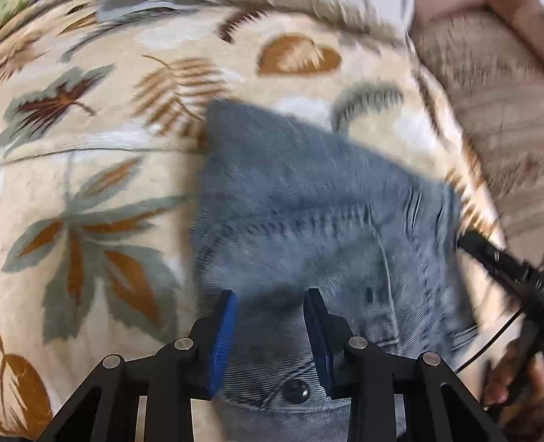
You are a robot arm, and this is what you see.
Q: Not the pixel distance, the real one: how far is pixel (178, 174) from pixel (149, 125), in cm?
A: Somewhere around 6 cm.
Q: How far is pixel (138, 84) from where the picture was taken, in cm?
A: 21 cm from the camera.
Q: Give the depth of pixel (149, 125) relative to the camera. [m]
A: Approximately 0.20 m.
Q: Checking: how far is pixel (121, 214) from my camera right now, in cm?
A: Somewhere near 17 cm.
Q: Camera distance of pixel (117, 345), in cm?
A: It's roughly 14 cm from the lens.
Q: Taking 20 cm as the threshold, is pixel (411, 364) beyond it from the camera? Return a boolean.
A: false
